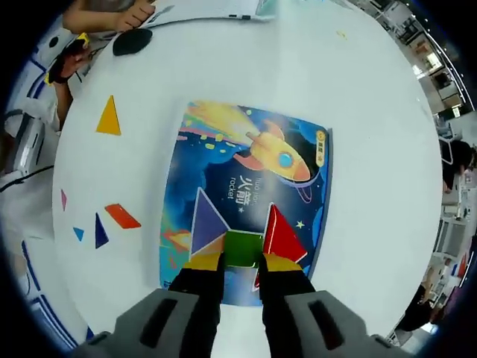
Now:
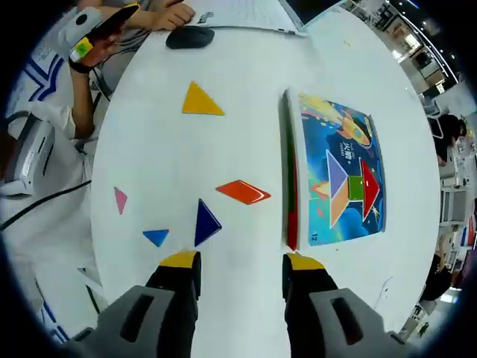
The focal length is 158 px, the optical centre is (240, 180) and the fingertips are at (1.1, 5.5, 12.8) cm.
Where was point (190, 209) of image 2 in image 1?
[92, 218]
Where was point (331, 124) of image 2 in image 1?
[226, 146]
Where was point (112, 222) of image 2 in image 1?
[60, 216]
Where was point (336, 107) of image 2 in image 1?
[253, 116]
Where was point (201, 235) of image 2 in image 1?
[98, 242]
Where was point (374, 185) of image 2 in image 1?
[295, 248]
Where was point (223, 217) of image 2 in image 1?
[109, 233]
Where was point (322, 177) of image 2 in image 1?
[182, 225]
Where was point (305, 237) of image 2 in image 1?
[156, 281]
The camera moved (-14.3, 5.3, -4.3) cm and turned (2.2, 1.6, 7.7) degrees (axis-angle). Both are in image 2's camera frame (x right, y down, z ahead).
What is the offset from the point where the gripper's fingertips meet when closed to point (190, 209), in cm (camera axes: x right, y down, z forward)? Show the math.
Same point in image 1: (92, 218)
Lens distortion: too large to triangulate
Depth by eye ≈ 17.4 cm
Right of the camera ≈ -5.9 cm
Down from the camera ≈ 3.3 cm
From the fingertips = (right, down, depth) - fingertips = (-5.9, 3.3, 17.4) - (1.1, 5.5, 12.8) = (-7.0, -2.2, 4.6) cm
Would the fingertips close on that exact spot? no
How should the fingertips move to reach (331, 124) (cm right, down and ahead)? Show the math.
Same point in image 1: (226, 146)
Lens distortion: too large to triangulate
Depth by eye ≈ 17.8 cm
Right of the camera ≈ 12.2 cm
Down from the camera ≈ -7.5 cm
From the fingertips = (right, down, depth) - fingertips = (12.2, -7.5, 17.8) - (1.1, 5.5, 12.8) = (11.1, -13.0, 5.0) cm
Would the fingertips close on that exact spot? no
